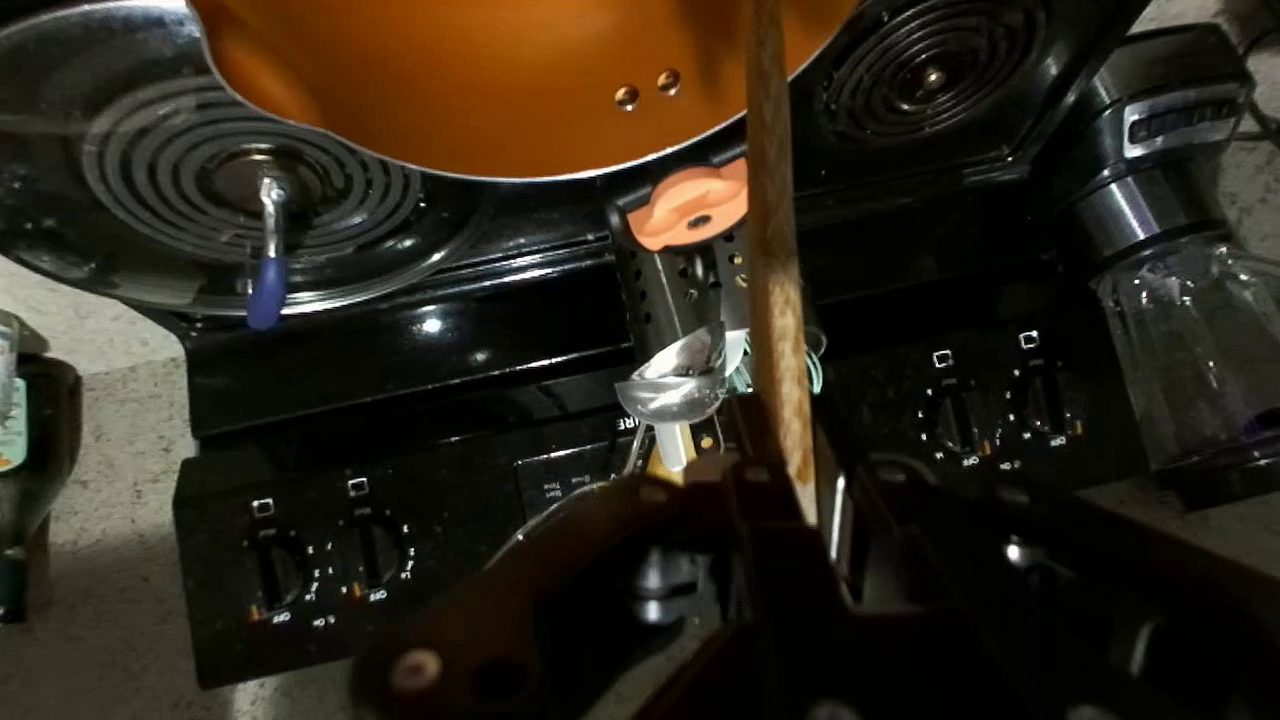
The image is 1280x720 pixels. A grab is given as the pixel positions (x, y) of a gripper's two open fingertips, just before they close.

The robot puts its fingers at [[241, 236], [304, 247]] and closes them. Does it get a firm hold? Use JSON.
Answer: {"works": true}

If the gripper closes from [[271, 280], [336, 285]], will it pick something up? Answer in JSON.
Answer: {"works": false, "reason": "finger_hits_object"}

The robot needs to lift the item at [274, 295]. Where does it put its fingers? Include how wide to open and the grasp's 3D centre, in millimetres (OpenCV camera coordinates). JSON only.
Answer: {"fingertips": [[230, 249], [302, 256]], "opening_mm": 38, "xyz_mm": [-223, -64, 434]}

